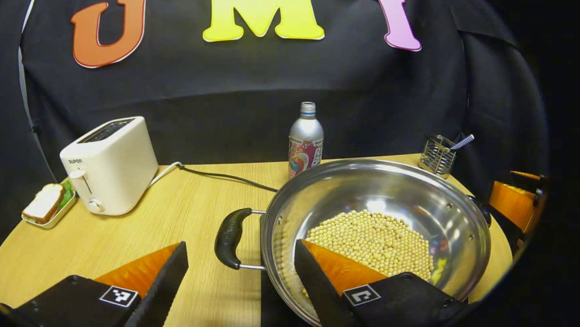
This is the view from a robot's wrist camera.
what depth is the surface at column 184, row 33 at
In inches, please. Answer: It's 15.7 in away.
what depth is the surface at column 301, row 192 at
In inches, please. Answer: It's 10.0 in away.
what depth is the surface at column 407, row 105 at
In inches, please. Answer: It's 25.9 in away.
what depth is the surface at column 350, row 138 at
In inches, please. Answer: It's 26.9 in away.
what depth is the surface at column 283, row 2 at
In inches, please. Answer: It's 16.4 in away.
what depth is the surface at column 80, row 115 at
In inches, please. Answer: It's 15.7 in away.
